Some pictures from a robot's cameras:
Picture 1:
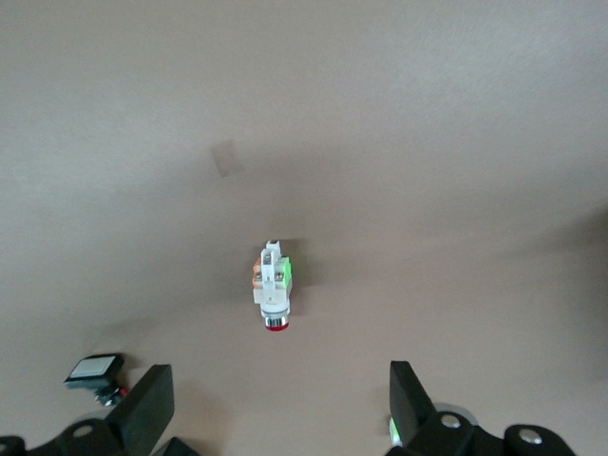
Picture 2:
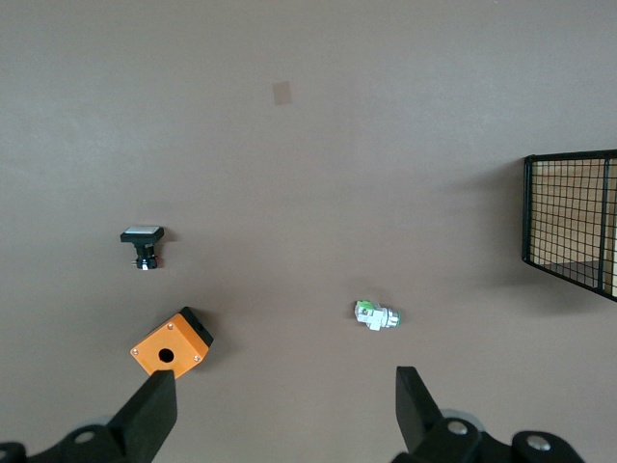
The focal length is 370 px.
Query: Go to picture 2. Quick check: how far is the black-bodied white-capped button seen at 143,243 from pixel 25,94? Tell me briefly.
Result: Around 10.4 inches.
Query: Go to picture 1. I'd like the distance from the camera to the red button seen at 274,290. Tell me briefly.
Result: The depth is 13.0 inches.
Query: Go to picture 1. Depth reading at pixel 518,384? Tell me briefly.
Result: That's 14.8 inches.
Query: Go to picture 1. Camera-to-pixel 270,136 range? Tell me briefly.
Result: It's about 12.7 inches away.
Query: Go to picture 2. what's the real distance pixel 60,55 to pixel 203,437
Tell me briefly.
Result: It's about 24.3 inches.
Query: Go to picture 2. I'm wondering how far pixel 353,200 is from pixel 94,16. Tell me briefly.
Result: About 17.1 inches, straight-line.
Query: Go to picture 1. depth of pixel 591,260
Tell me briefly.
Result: It's 12.9 inches away.
